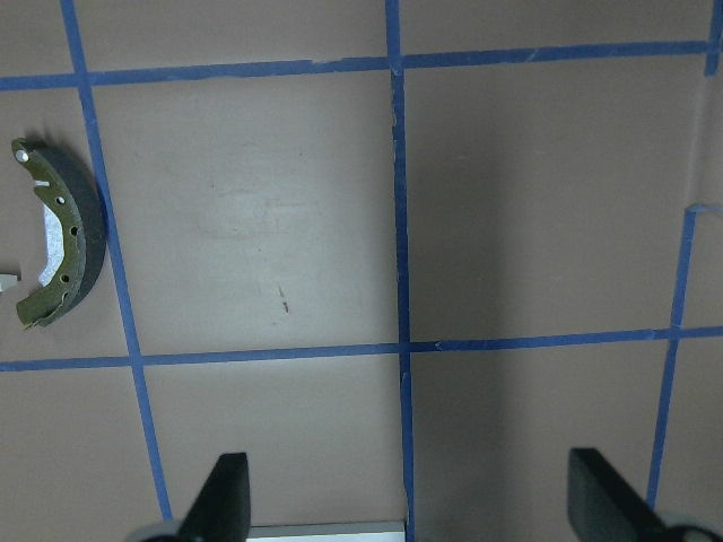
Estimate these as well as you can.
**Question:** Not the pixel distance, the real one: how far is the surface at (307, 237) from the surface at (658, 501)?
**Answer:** about 43.6 cm

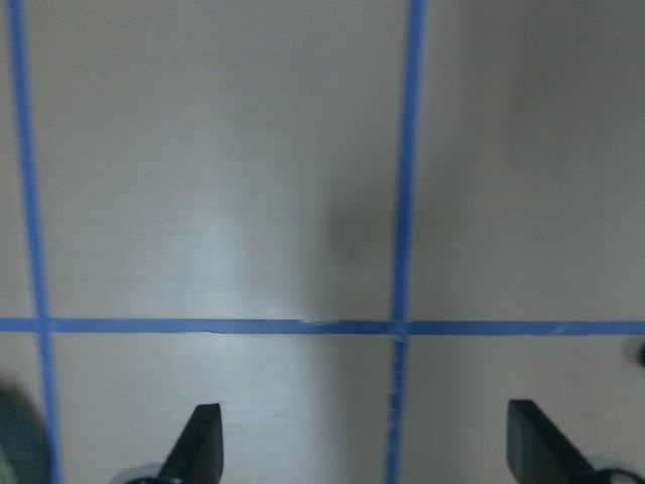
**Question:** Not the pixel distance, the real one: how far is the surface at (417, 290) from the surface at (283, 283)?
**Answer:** about 8.7 cm

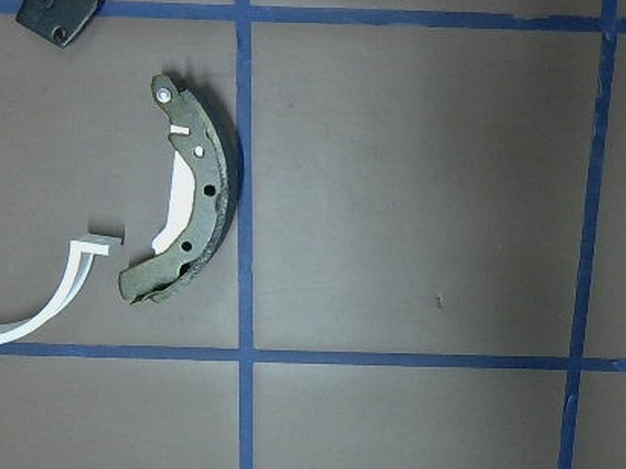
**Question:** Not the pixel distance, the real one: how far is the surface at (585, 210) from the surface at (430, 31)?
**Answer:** about 16.3 cm

